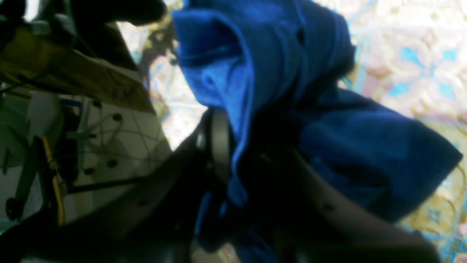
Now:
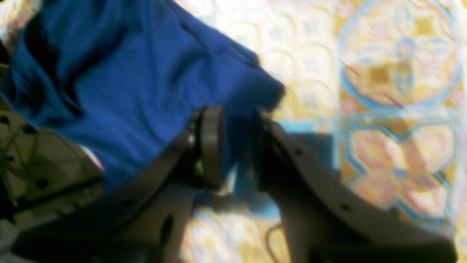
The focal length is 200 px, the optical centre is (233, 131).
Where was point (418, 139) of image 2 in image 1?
out of view
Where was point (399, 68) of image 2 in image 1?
out of view
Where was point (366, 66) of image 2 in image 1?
out of view
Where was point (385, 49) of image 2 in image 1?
out of view
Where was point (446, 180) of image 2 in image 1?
out of view
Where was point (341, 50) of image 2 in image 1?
out of view
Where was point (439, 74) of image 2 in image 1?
out of view
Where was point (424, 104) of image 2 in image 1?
out of view
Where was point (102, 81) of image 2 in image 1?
hidden
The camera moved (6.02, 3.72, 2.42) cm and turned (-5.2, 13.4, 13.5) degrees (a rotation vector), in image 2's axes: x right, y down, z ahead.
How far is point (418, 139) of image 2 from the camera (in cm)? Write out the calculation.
Same point in image 1: out of view, so can't triangulate
Depth by eye ~ 14.6 cm
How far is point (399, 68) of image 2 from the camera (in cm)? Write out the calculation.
Same point in image 1: out of view, so can't triangulate
Depth by eye ~ 14.4 cm
